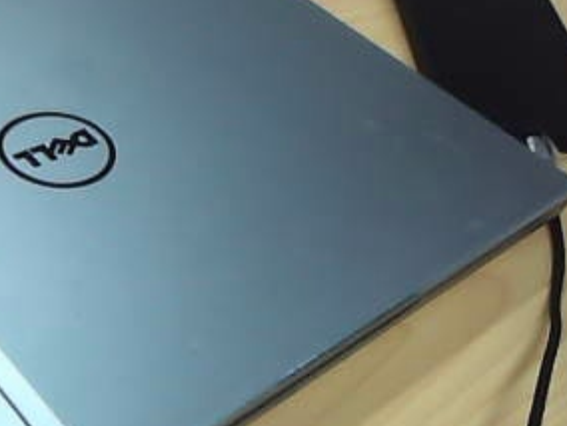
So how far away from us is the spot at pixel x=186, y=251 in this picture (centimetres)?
28.0
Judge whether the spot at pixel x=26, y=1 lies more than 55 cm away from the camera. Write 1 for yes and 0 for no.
0
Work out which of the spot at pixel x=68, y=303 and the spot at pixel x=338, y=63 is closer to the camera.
spot at pixel x=68, y=303
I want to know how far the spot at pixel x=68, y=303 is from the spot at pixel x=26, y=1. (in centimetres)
16.3
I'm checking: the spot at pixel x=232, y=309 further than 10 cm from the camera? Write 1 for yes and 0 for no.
1
